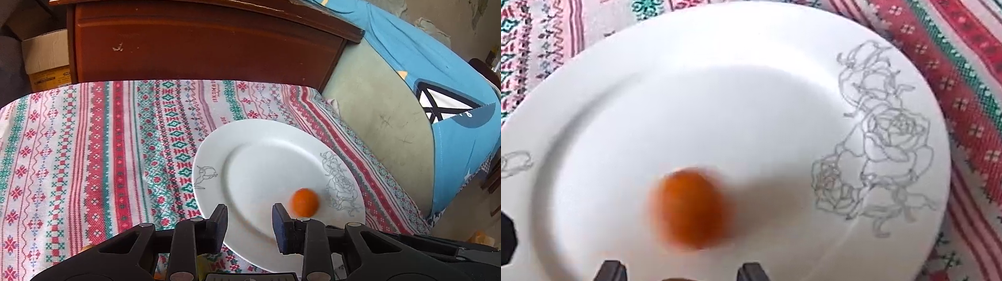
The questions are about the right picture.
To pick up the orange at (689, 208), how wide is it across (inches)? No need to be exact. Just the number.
1
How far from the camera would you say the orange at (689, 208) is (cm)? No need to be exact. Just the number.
21
